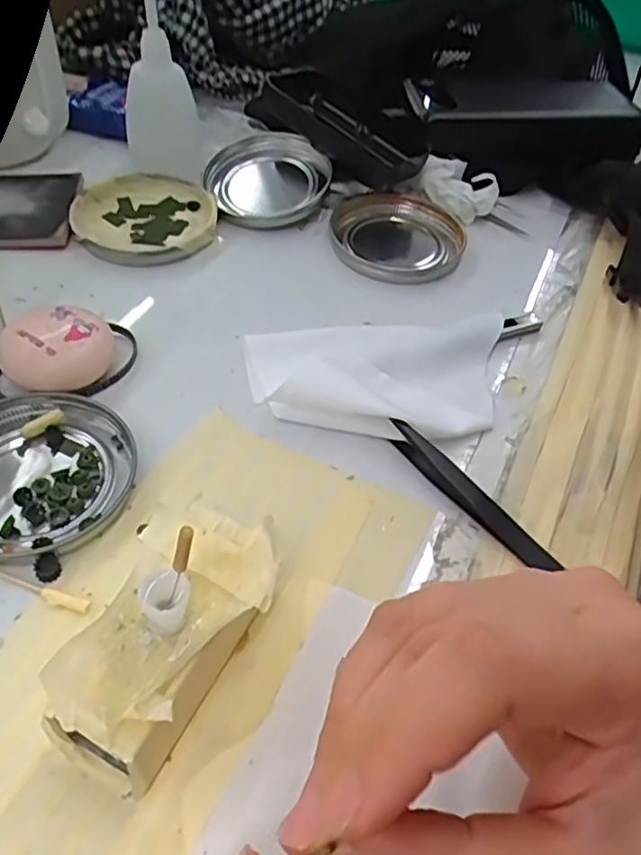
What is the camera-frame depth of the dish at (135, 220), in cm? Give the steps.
Opposite edges: (69, 220), (217, 220)
Real span across the line of sight ≈ 8.5 cm
Apparent span = 217 − 69 = 148 px
Focal length ≈ 670 px
Depth = focal length × real span ÷ apparent span = 670 × 8.5 ÷ 148 = 38.5 cm
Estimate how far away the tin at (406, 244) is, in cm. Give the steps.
Opposite edges: (329, 220), (463, 254)
Real span across the line of sight ≈ 8.1 cm
Apparent span = √((463 − 329)² + (254 − 220)²) = 138 px
Depth = focal length × real span ÷ apparent span = 670 × 8.1 ÷ 138 = 39.3 cm
